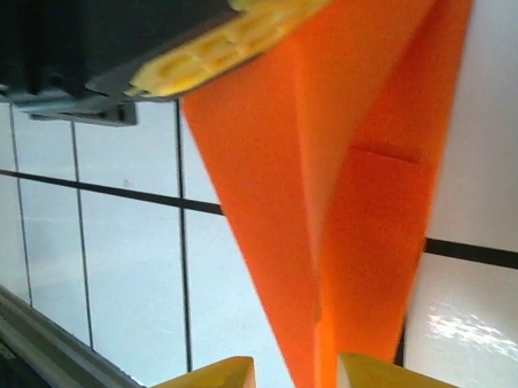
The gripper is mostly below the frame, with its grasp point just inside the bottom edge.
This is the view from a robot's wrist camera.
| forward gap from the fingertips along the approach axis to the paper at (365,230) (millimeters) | 41 |
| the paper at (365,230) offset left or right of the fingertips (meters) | right by 0.02 |
